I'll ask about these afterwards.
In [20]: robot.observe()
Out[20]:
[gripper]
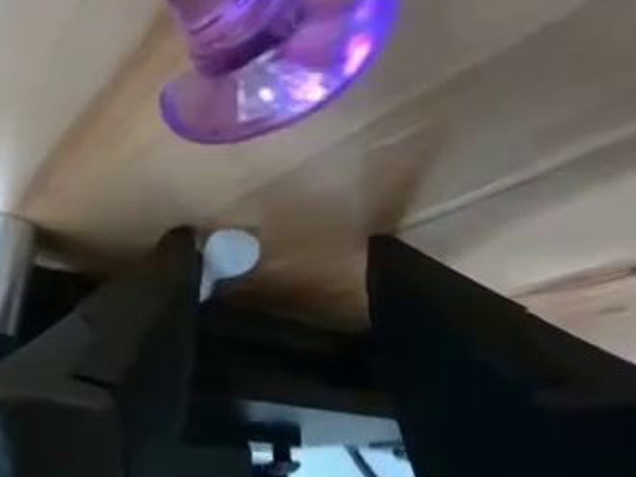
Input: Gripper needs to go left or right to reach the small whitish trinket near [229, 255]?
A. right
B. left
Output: B.
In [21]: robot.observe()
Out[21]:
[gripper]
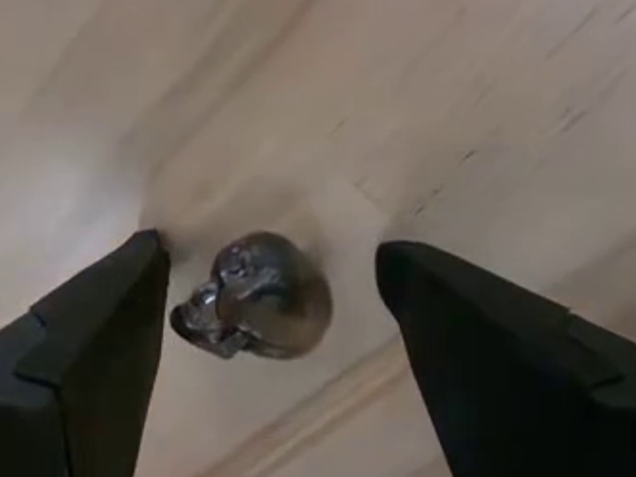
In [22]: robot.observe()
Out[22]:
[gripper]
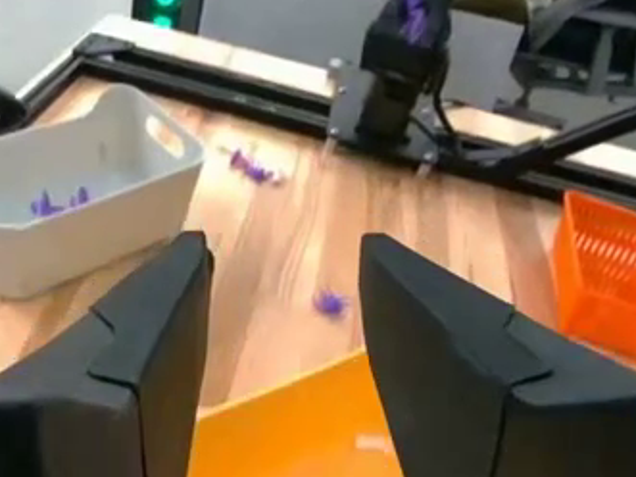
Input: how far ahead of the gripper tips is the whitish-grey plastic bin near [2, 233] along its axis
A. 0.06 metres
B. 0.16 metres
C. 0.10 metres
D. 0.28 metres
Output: D.
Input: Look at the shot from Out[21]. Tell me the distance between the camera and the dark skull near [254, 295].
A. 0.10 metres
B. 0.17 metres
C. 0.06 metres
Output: A.
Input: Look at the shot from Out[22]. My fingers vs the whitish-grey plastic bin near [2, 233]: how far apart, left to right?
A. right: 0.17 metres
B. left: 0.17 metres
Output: B.
